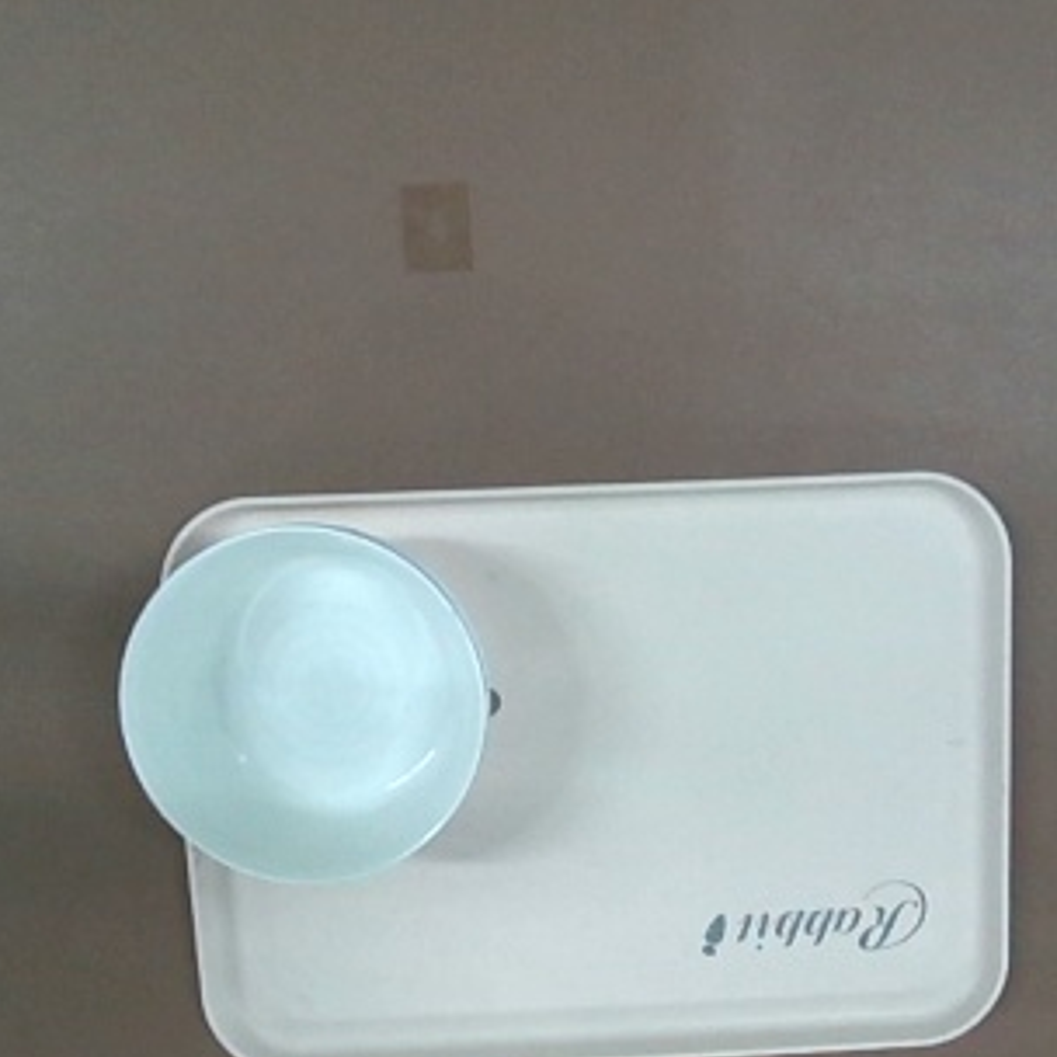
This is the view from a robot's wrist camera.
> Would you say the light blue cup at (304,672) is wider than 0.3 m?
no
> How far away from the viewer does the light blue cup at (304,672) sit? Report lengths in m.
The camera is 0.481 m from the light blue cup at (304,672).
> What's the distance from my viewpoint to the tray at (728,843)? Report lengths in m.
Its depth is about 0.513 m.
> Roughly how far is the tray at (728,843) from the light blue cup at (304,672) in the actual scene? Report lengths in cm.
It's about 16.9 cm.
